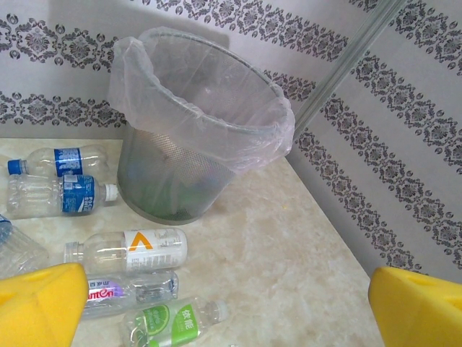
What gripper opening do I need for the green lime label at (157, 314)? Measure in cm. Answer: I'd say 3.2cm.
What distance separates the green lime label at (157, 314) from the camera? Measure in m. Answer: Estimated at 0.394m.
